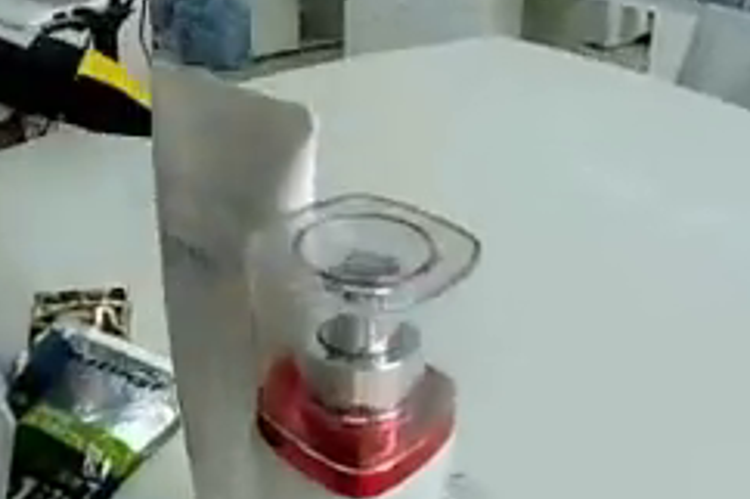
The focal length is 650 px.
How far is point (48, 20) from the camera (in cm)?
60.5
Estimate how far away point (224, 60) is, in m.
3.574
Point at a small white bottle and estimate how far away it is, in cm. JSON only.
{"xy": [357, 413], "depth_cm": 13.1}
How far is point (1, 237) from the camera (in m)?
0.464
